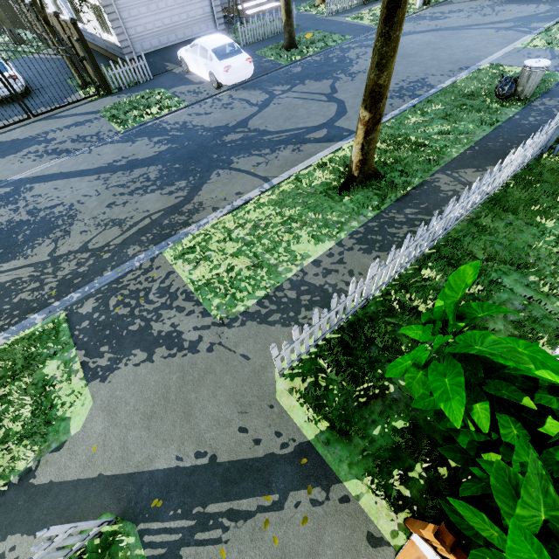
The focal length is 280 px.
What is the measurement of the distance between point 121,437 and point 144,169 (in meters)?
7.87

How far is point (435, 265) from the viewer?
536 cm

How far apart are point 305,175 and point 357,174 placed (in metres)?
1.52

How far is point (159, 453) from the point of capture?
157 inches

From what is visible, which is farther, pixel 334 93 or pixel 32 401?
pixel 334 93

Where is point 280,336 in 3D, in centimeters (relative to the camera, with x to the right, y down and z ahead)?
(2, 100, 488)

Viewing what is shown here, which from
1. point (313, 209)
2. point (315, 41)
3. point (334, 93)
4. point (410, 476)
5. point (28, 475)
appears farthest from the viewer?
point (315, 41)

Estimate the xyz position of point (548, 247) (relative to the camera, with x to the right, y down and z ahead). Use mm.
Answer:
(5131, -609, 5340)

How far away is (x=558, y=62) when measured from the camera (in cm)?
1038

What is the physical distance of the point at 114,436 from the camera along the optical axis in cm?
418

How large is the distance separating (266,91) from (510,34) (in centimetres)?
1176

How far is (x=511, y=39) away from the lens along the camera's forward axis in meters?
12.5

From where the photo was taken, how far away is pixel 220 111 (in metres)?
11.1

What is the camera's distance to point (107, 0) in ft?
41.4

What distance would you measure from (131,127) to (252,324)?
34.0 ft

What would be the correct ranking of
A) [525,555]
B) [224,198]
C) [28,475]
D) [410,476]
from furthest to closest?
[224,198] → [28,475] → [410,476] → [525,555]

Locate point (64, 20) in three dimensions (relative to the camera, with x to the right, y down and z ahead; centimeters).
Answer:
(-929, -1118, 1206)

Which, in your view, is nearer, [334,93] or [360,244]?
[360,244]

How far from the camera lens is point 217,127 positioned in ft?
33.6

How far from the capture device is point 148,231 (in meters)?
7.14

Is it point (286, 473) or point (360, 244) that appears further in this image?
point (360, 244)

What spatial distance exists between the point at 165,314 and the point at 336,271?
3477 mm

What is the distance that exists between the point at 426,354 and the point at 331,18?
22.5 m
